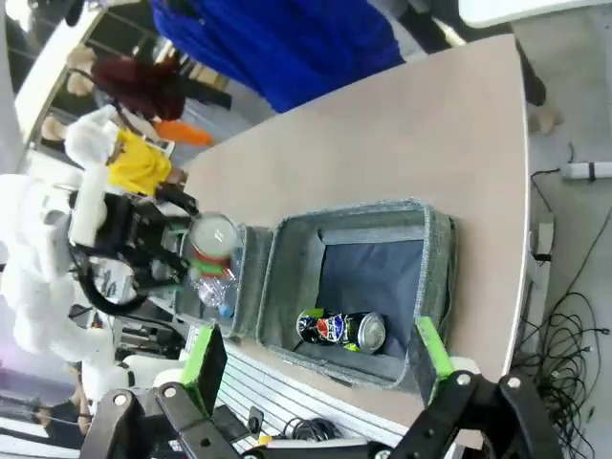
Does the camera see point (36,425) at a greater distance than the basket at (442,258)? yep
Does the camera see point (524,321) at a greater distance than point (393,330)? yep
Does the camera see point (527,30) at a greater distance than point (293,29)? yep
